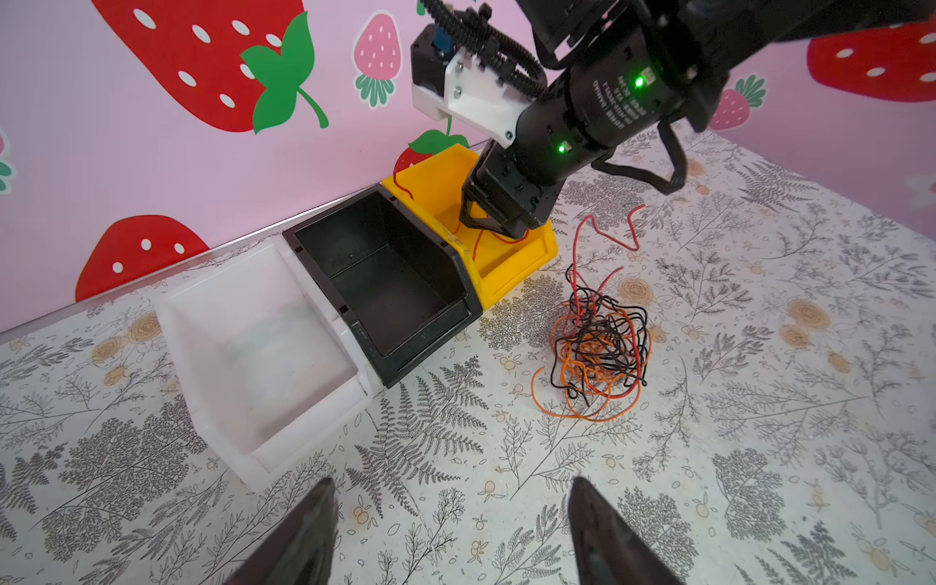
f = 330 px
So how long's the black bin near (388, 271)? Report lengths in inches. Number only.
7.3
How long is the translucent white bin near (274, 372) physically? Report lengths in inches. Number only.
7.3
Tell me the distance from the camera to the strawberry near (742, 98). Report lengths in inches. Number only.
22.4
I'm about to grab the black bin near (388, 271). How wide is it? Report lengths in inches. Number only.
4.6
From this vantage point, how far off is the black bin near (388, 271)? Report lengths in inches. Number only.
16.0
